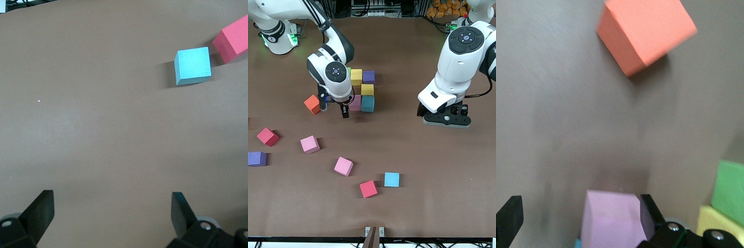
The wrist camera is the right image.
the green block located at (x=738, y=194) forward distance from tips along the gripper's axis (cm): 5
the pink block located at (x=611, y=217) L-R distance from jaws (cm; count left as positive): -3
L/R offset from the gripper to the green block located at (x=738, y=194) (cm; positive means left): -17
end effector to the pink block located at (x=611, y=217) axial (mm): 11
